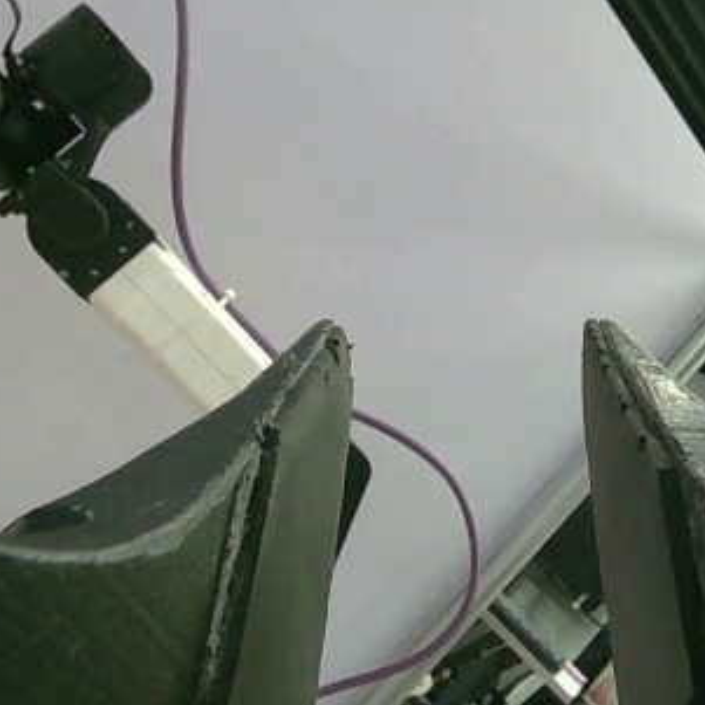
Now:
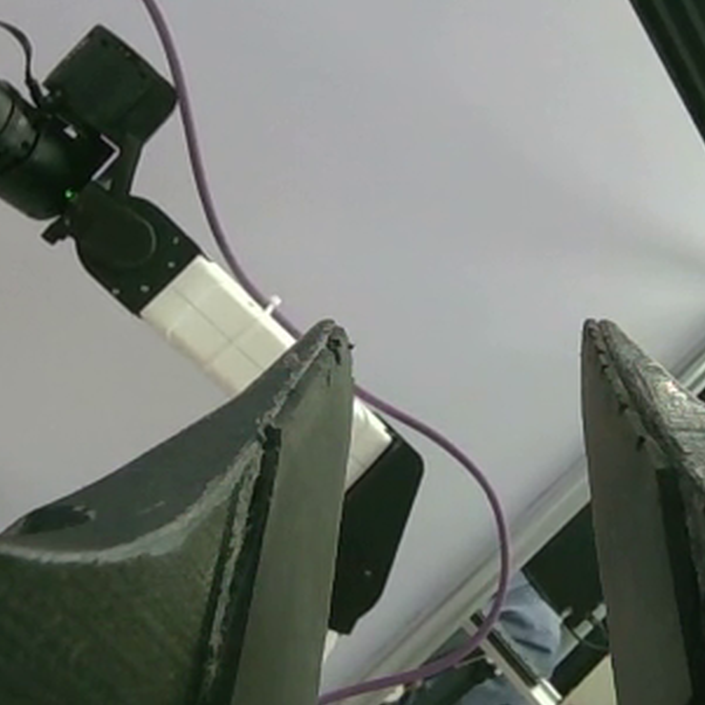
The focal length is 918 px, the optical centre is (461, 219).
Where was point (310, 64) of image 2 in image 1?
[274, 75]
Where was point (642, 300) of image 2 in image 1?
[632, 280]
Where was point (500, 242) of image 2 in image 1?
[483, 237]
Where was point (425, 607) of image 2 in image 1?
[439, 605]
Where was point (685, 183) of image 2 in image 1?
[666, 161]
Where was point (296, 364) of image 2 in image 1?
on the gripper
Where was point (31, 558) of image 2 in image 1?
on the gripper
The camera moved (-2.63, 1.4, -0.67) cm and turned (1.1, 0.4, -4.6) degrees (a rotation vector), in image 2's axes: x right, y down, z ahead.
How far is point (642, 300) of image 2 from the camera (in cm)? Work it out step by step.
Same point in image 1: (632, 280)
Lens distortion: small
Without the rotation = (632, 280) rotated by (-1.1, -0.4, 4.6) degrees = (620, 311)
Parallax in x = 620 − 642 = -22 px
Pixels from centre = 620 − 461 = 159 px
Depth = (focal length × move right − pixels from centre × move ahead) / parallax = (918 × (-2.63) − 159 × (-0.67)) / (-22) = (-2414.34 − (-106.53)) / (-22) = -2307.81 / (-22) = 104.9 cm
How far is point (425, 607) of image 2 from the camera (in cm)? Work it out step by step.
Same point in image 1: (439, 605)
Lens distortion: small
Without the rotation = (439, 605) rotated by (-1.1, -0.4, 4.6) degrees = (401, 623)
Parallax in x = 401 − 425 = -24 px
Pixels from centre = 401 − 461 = -60 px
Depth = (focal length × move right − pixels from centre × move ahead) / parallax = (918 × (-2.63) − (-60) × (-0.67)) / (-24) = (-2414.34 − 40.2) / (-24) = -2454.54 / (-24) = 102.3 cm
